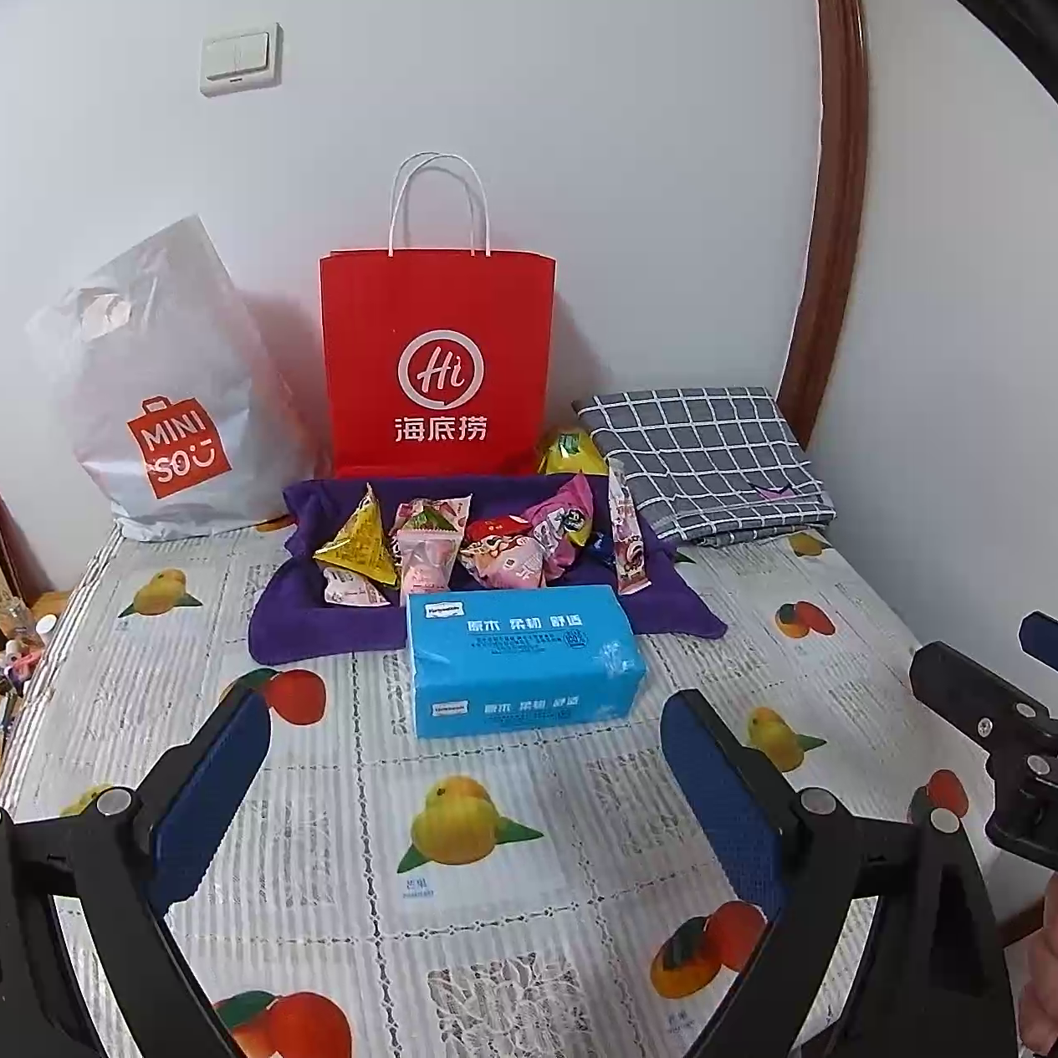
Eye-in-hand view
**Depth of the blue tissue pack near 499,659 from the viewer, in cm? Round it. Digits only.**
32

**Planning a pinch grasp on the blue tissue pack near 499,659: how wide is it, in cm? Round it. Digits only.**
10

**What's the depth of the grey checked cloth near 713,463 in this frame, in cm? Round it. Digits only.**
59

